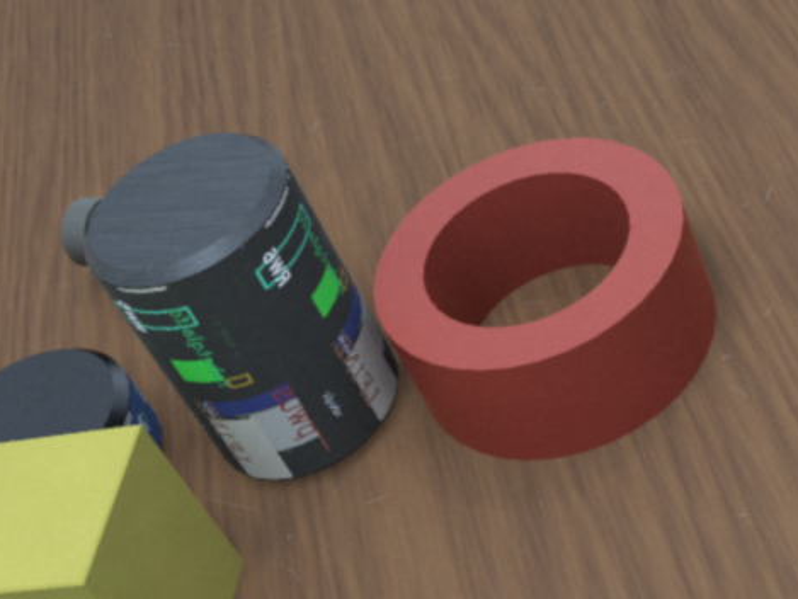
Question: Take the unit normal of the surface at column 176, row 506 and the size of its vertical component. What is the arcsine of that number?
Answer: 0 deg.

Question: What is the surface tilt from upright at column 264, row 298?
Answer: 0 deg.

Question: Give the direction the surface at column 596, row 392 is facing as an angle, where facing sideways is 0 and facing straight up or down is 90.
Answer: 0 deg.

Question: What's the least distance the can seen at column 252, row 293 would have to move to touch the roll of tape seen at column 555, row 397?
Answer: 0.3 in.

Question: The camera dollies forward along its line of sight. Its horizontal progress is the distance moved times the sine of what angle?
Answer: 51 deg.

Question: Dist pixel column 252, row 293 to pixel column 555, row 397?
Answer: 4.1 in.

